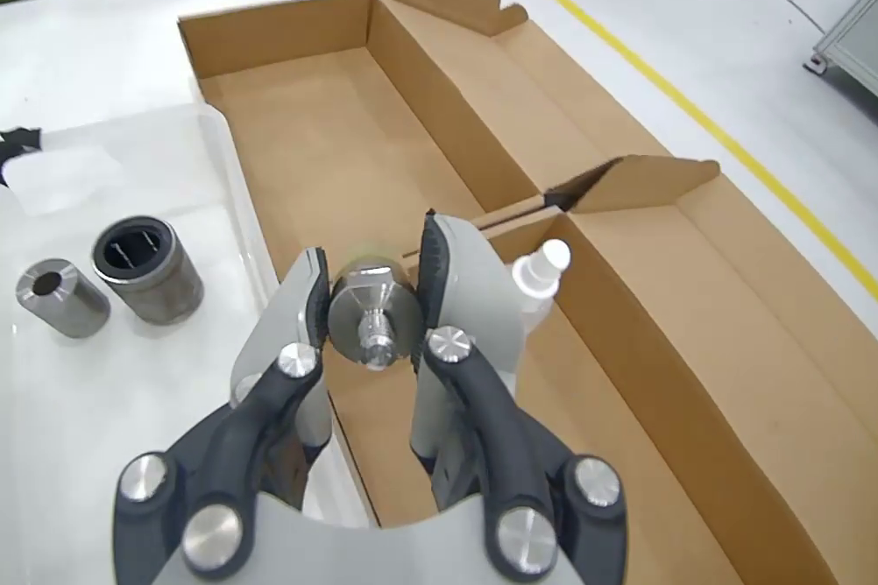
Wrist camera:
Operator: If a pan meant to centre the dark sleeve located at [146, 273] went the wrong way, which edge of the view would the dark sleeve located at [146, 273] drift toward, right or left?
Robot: left
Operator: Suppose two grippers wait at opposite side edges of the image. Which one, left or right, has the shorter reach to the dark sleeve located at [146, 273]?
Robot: left
